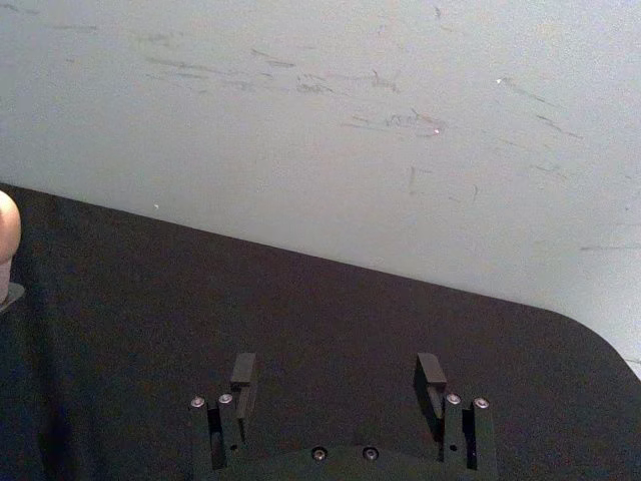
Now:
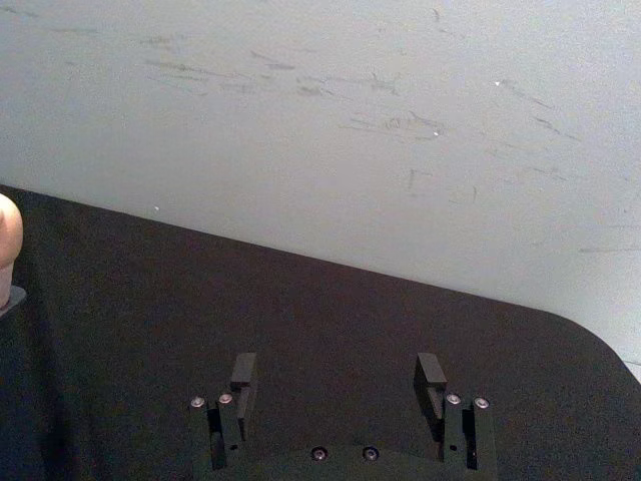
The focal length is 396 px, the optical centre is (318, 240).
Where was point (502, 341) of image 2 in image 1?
[503, 340]
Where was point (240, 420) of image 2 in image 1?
on the gripper
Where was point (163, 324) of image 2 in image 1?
[163, 322]
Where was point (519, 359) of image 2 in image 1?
[520, 358]
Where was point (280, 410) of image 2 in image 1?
[280, 409]
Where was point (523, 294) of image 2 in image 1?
[524, 292]
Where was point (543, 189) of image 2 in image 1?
[544, 188]
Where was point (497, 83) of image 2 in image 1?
[498, 81]
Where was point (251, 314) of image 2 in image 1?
[251, 312]
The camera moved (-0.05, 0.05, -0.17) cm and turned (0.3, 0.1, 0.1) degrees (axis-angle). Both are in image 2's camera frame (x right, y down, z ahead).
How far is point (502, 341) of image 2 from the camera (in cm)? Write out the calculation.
In image 1: (503, 340)
Lens distortion: small
Corrected for the turn = (503, 340) rotated by (-0.3, -0.1, -0.1) degrees = (503, 342)
Shift in x = 503 - 502 = 1 px, too small to triangulate
Depth: about 36.0 cm
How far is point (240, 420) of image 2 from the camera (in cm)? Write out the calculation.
In image 1: it moves with the camera, so can't triangulate
Depth: about 12.8 cm
